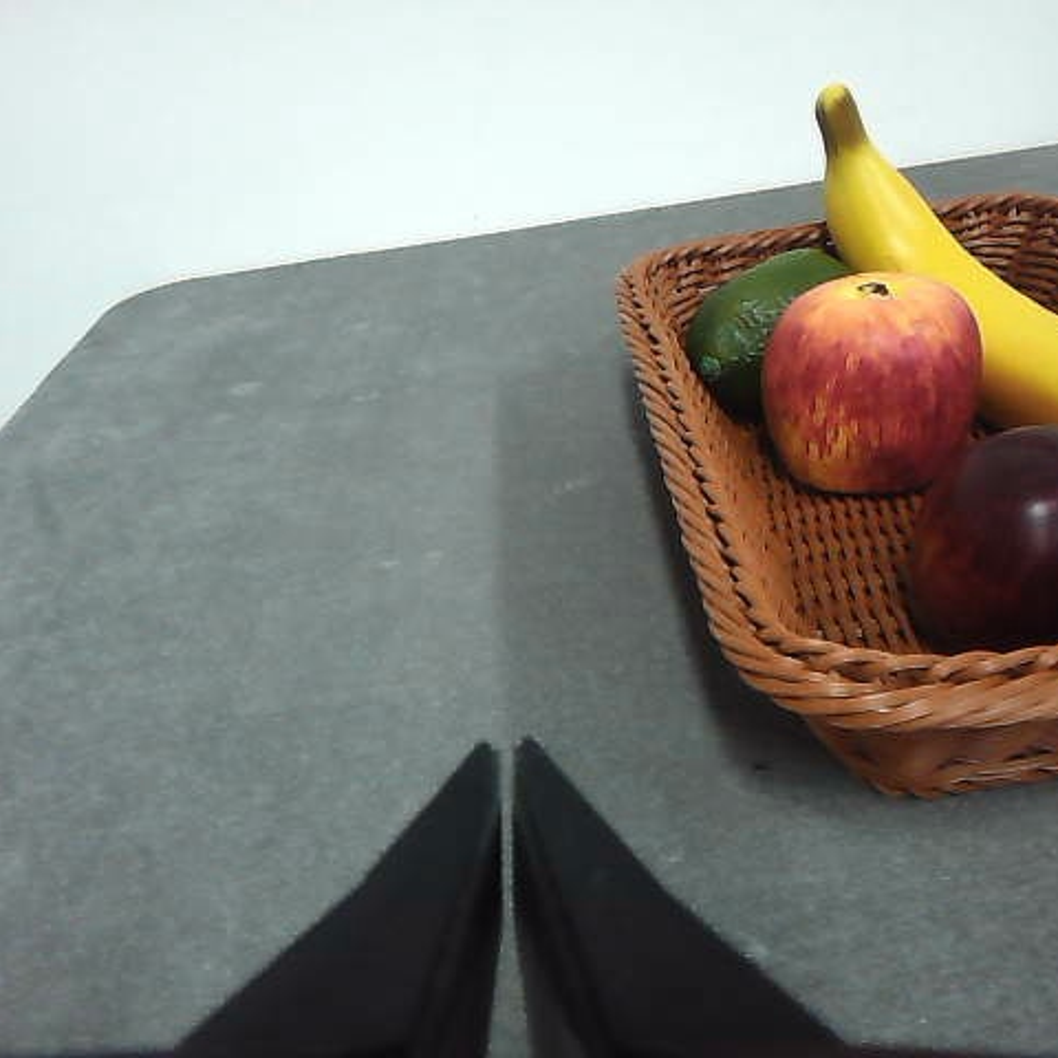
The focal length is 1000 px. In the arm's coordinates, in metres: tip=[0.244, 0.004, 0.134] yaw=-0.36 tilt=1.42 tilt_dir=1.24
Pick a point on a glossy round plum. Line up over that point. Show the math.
Glossy round plum: at (1043, 536)
Where the gripper would land: below the picture
Gap right in the picture ≈ 0.119 m
Gap up in the picture ≈ 0.113 m
Picture right, in the arm's axes = (cos(yaw), sin(yaw)) = (cos(-0.36), sin(-0.36)) = (0.936, -0.352)
Picture up, in the arm's axes = (-sin(yaw), cos(yaw)) = (0.352, 0.936)
Move = gap right · picture right + gap up · picture up = 0.119 · (0.936, -0.352) + 0.113 · (0.352, 0.936) = (0.151, 0.064) m
New position = tip + move = (0.244, 0.004) + (0.151, 0.064) = (0.395, 0.068) m
Distance to move = √(0.151² + 0.064²) = 0.164 m
Lined up already (within 0.02 m)? 0.164 ≥ 0.02, so no
